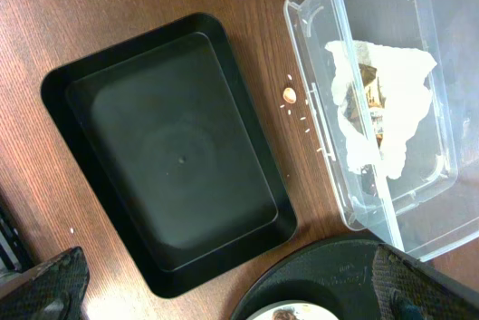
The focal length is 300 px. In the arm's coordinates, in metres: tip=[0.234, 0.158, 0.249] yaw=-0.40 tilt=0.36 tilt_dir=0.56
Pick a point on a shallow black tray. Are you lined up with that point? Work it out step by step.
Shallow black tray: pixel (148, 102)
Spot straight below the gripper: (184, 151)
Offset right in the picture ≈ -0.039 m
Offset up in the picture ≈ 0.056 m
Picture right, in the arm's axes = (cos(yaw), sin(yaw)) = (cos(-0.40), sin(-0.40)) = (0.921, -0.389)
Picture up, in the arm's axes = (-sin(yaw), cos(yaw)) = (0.389, 0.921)
Move = offset right × picture right + offset up × picture up = -0.039 × (0.921, -0.389) + 0.056 × (0.389, 0.921) = (-0.014, 0.067) m
Goal = tip + move = (0.234, 0.158) + (-0.014, 0.067) = (0.220, 0.225) m
Distance to move = √((-0.014)² + 0.067²) = 0.068 m
Lined up (within 0.02 m)? 0.068 ≥ 0.02, so no
